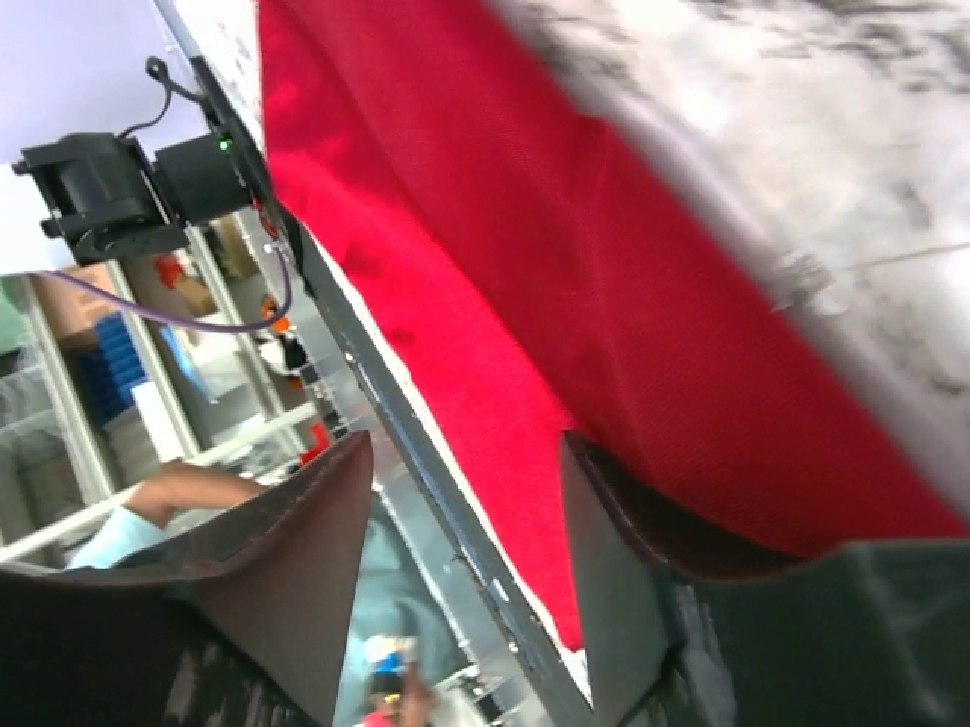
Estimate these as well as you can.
Prompt: Right or left: which way to slide the gripper toward the red cloth at (520, 258)? Answer in a sentence.
Response: The answer is right.

Prompt: how far do I still have to push forward to be even with the red cloth at (520, 258)
In mm, please. Roughly is fine. Tell me briefly.
Response: 12 mm.

